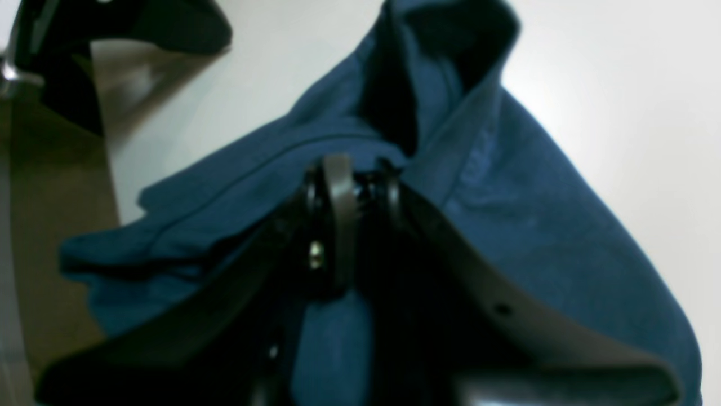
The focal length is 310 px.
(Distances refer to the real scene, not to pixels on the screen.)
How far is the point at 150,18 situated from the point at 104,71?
0.209 feet

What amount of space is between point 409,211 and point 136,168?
0.529 feet

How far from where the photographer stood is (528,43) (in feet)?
0.523

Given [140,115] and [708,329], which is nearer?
[708,329]

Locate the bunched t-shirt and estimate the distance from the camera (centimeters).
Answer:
(507, 186), 13.5 centimeters

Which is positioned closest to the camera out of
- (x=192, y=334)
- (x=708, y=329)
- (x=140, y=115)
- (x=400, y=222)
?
(x=192, y=334)

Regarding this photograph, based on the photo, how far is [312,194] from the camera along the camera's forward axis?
95mm

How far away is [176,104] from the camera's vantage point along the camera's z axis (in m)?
0.174

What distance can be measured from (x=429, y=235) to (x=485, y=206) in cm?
6.9

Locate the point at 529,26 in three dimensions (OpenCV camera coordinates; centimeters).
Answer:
(8.8, -9.3, 16.2)

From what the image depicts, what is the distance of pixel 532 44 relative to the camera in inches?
6.26

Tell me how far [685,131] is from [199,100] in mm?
249

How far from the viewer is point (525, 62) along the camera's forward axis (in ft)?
0.515

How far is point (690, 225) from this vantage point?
135 millimetres

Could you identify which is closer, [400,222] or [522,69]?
[400,222]

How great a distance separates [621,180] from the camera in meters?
0.141

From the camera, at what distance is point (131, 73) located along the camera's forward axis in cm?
18.0

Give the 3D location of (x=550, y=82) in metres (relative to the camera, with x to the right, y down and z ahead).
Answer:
(0.095, -0.060, 0.154)
